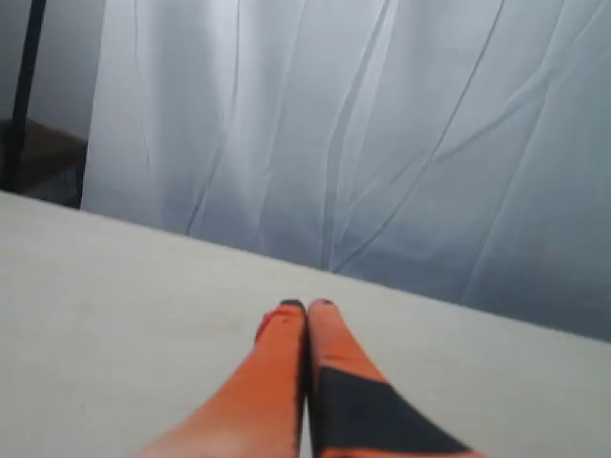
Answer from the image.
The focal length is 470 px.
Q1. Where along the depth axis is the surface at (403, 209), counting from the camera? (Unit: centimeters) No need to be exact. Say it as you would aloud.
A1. eighty-five centimetres

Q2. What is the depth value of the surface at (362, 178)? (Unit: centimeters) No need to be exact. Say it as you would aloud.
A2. eighty-four centimetres

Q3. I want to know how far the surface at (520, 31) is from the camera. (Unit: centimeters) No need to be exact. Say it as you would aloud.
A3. seventy-four centimetres

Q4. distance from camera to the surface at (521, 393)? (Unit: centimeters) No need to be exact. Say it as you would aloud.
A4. fifty-eight centimetres

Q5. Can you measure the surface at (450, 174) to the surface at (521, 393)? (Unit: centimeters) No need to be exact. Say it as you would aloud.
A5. thirty-eight centimetres

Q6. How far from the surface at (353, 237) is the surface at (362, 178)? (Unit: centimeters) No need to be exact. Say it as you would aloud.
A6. eleven centimetres

